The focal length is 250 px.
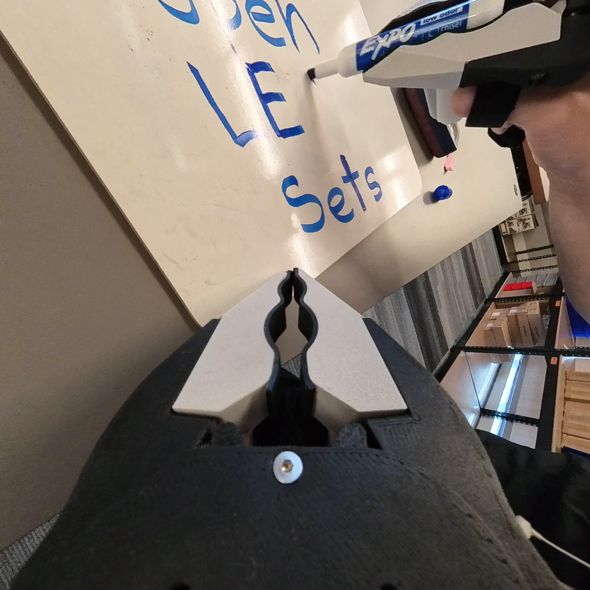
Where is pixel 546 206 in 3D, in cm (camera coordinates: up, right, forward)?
(124.3, 352.7, 347.1)

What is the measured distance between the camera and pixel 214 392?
2.72 inches

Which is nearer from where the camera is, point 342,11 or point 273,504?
point 273,504

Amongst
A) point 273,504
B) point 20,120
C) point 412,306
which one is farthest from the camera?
point 412,306

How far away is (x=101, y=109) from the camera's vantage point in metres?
0.105

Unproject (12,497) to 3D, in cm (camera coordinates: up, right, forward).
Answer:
(-6.4, -8.9, 7.8)

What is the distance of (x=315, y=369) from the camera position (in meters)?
0.075

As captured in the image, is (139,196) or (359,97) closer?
(139,196)

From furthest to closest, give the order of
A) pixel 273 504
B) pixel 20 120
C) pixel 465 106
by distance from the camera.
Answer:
pixel 465 106 → pixel 20 120 → pixel 273 504

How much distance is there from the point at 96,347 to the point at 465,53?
24.1 centimetres

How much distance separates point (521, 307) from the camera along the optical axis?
2600mm

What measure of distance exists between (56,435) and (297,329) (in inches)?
4.52

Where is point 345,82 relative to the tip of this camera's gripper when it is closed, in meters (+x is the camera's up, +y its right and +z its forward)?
(0.180, 0.047, 0.074)

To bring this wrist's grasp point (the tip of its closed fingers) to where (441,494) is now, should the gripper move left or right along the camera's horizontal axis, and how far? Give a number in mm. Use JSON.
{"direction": "right", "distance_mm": 28}

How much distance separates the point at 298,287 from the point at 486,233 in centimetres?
427.4

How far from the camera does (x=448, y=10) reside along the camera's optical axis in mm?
146

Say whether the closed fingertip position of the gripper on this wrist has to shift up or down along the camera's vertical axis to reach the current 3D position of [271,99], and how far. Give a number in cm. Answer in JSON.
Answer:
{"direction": "up", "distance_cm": 11.7}

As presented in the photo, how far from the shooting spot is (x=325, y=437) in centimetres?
14.5

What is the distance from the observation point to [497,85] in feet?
0.492

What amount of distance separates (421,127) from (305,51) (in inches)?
8.15

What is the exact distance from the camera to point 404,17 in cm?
16.0

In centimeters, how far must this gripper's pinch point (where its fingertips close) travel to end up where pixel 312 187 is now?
7.3

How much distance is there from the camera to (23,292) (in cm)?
8.5

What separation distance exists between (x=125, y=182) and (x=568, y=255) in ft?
1.166

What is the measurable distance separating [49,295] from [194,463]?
85 millimetres

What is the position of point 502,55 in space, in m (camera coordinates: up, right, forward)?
(0.131, 0.114, 0.135)

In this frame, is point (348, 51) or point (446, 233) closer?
point (348, 51)
